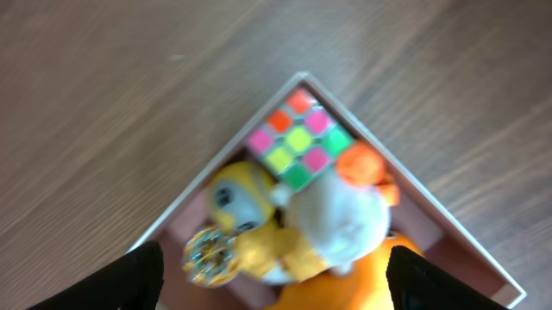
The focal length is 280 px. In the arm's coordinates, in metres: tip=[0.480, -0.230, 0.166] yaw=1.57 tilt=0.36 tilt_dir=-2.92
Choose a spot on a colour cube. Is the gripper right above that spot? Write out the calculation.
Colour cube: pixel (299, 141)
Spot straight below the gripper: (289, 185)
Error right in the picture ≈ 0.007 m
Error up in the picture ≈ 0.033 m
Picture right, in the arm's axes = (cos(yaw), sin(yaw)) = (cos(1.57), sin(1.57)) = (0.001, 1.000)
Picture up, in the arm's axes = (-sin(yaw), cos(yaw)) = (-1.000, 0.001)
Move = error right × picture right + error up × picture up = 0.007 × (0.001, 1.000) + 0.033 × (-1.000, 0.001) = (-0.033, 0.007) m
New position = tip + move = (0.480, -0.230) + (-0.033, 0.007) = (0.447, -0.223) m
Distance to move = √((-0.033)² + 0.007²) = 0.034 m
Lined up (within 0.02 m)? 0.034 ≥ 0.02, so no
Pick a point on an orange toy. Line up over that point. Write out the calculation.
Orange toy: pixel (355, 292)
Spot straight below the gripper: (289, 185)
Error right in the picture ≈ 0.050 m
Error up in the picture ≈ -0.077 m
Picture right, in the arm's axes = (cos(yaw), sin(yaw)) = (cos(1.57), sin(1.57)) = (0.001, 1.000)
Picture up, in the arm's axes = (-sin(yaw), cos(yaw)) = (-1.000, 0.001)
Move = error right × picture right + error up × picture up = 0.050 × (0.001, 1.000) + (-0.077) × (-1.000, 0.001) = (0.077, 0.050) m
New position = tip + move = (0.480, -0.230) + (0.077, 0.050) = (0.557, -0.180) m
Distance to move = √(0.077² + 0.050²) = 0.092 m
Lined up before the move (within 0.02 m)? 0.092 ≥ 0.02, so no
